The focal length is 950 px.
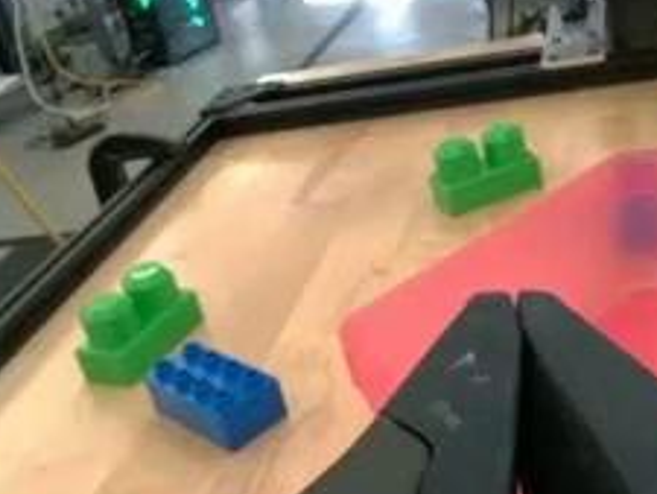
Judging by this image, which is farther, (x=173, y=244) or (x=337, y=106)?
(x=337, y=106)

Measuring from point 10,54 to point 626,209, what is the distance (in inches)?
183.30

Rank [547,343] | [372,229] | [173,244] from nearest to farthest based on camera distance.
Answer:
[547,343] < [372,229] < [173,244]

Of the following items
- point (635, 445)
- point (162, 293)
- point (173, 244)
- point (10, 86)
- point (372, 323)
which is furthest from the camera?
point (10, 86)

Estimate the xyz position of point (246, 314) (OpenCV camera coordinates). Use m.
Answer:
(-0.043, 0.036, 0.524)

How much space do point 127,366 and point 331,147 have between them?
0.301m

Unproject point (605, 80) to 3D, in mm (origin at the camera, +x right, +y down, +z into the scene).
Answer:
(215, -129, 709)

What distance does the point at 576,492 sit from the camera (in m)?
0.077

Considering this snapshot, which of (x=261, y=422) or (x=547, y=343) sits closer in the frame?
(x=547, y=343)

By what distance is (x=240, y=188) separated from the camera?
27.54 inches

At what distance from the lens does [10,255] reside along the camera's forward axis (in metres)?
3.200

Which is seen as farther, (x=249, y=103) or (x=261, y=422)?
(x=249, y=103)

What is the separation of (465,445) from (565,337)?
0.081 ft

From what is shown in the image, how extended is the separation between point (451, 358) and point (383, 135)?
0.652 metres

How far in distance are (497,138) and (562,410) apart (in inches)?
19.69

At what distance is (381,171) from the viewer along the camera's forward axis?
0.664 metres

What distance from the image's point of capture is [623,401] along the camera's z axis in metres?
0.076

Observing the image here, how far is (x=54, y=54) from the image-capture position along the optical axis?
15.048 ft

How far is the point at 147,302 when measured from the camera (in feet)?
1.647

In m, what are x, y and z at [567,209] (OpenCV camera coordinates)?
(0.107, -0.017, 0.413)

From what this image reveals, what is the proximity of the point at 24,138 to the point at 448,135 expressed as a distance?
385.9 centimetres

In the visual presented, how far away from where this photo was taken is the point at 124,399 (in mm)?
476

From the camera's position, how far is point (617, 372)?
8.2cm
